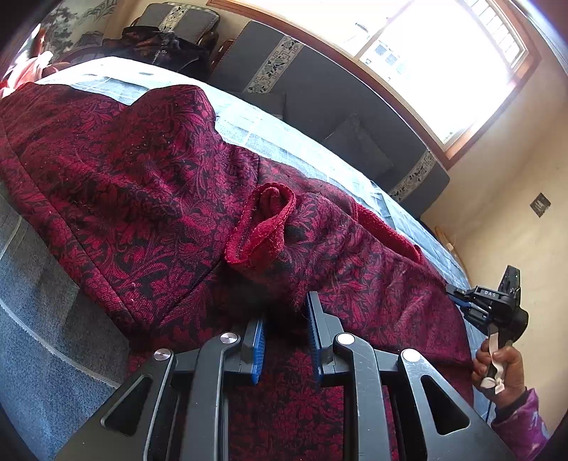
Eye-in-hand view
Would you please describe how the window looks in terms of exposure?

The window is overexposed, with much of it washed out to bright white.

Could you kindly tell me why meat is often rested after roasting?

So it keeps more of its juices.

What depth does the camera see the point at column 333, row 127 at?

1.000 metres

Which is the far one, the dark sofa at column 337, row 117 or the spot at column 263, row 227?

the dark sofa

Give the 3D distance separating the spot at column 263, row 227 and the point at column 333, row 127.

1.094 metres

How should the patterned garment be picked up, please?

Pinch a raised fold and lift gently.

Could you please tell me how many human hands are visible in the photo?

There is one human hand visible, at the right side.

